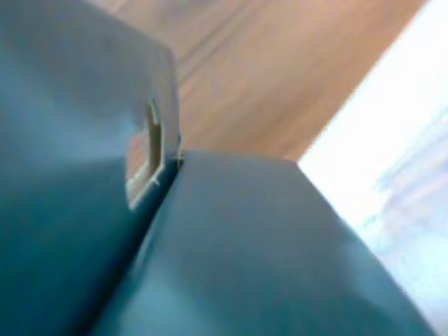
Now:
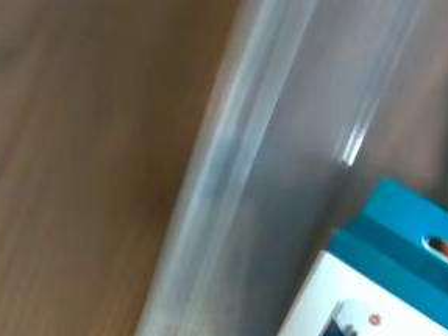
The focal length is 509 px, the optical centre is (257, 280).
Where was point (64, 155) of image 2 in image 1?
out of view
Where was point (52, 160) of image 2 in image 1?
out of view
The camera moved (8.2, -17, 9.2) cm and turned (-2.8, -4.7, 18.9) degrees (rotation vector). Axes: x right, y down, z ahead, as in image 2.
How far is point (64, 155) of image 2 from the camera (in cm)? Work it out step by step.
In image 1: out of view, so can't triangulate
Estimated depth: about 26.4 cm
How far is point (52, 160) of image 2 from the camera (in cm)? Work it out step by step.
In image 1: out of view, so can't triangulate
Estimated depth: about 26.8 cm
